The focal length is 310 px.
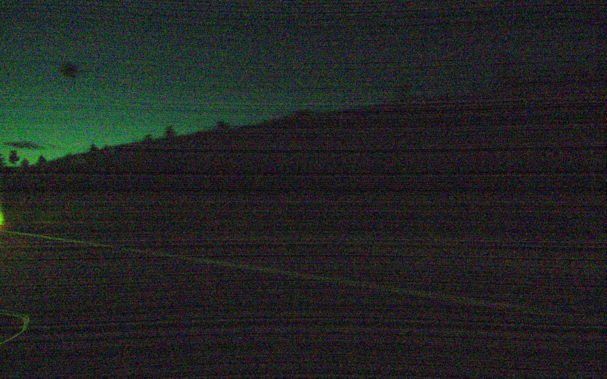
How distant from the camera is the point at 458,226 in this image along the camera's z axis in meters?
11.3

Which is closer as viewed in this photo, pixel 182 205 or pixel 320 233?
pixel 320 233

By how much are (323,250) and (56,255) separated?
705cm

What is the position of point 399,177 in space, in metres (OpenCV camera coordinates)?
(4.78, -0.87, 15.54)

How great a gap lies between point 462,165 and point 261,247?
445 inches

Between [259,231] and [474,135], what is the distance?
1314 cm

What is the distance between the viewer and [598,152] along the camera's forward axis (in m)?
12.7

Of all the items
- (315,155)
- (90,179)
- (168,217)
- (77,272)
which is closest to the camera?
(77,272)

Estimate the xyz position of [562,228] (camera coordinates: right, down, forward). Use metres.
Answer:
(8.06, 0.99, 9.68)

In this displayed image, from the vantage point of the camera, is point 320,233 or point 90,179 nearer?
point 320,233

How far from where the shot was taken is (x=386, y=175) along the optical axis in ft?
54.5

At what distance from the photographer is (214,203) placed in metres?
19.6

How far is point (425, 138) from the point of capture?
19.3m

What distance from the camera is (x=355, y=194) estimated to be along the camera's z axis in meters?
15.9

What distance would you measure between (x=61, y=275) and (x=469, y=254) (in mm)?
9696

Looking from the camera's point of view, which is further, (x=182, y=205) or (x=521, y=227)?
(x=182, y=205)

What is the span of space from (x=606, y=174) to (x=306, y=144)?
1750cm

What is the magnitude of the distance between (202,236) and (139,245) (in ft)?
8.70

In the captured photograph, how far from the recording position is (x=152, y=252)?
8544 mm

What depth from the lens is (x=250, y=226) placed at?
15.0m

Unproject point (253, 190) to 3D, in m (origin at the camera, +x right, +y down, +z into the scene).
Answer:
(-3.24, -0.27, 19.98)

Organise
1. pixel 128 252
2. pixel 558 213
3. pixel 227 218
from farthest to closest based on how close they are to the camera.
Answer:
1. pixel 227 218
2. pixel 558 213
3. pixel 128 252

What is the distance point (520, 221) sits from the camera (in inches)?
421
